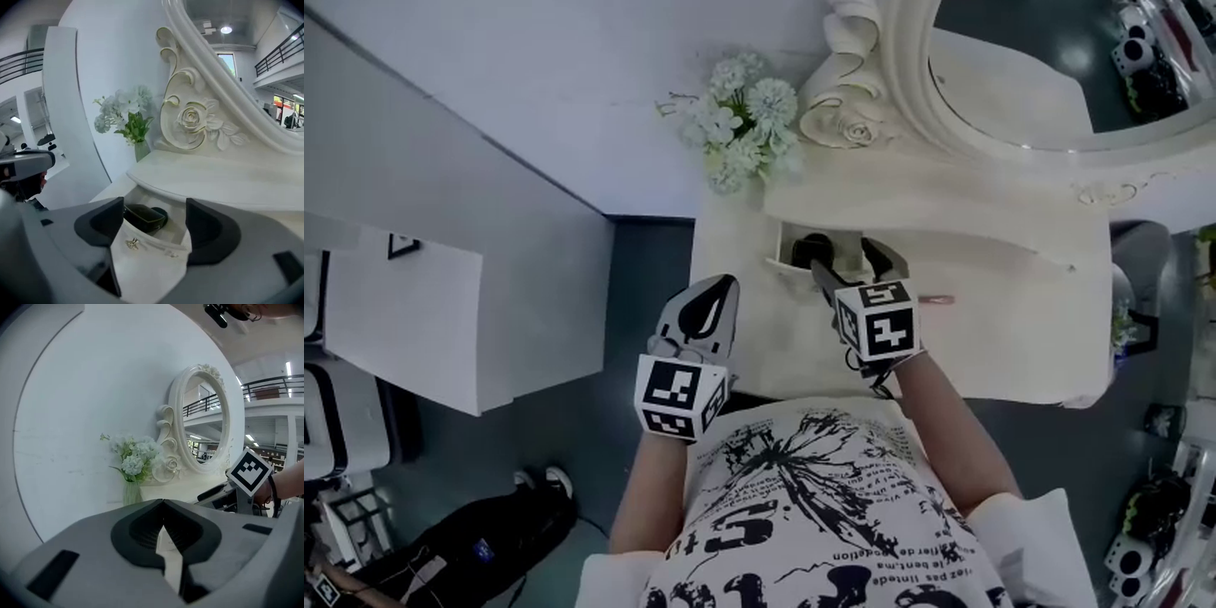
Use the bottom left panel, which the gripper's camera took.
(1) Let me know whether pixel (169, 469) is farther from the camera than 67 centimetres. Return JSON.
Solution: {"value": false}
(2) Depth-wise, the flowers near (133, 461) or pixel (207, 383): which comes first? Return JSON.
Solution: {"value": "flowers near (133, 461)"}
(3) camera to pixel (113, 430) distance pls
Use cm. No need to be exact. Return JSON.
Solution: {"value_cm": 32}
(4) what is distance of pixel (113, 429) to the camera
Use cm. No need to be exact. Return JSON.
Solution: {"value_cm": 32}
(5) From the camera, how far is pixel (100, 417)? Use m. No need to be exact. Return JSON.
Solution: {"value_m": 0.30}
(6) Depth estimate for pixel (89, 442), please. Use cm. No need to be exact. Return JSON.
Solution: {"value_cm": 30}
